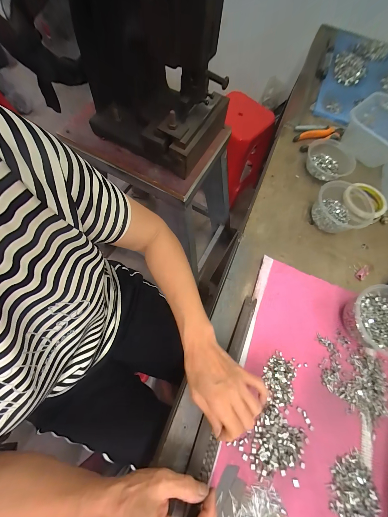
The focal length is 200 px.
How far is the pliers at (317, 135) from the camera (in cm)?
53.9
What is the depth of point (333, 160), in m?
0.48
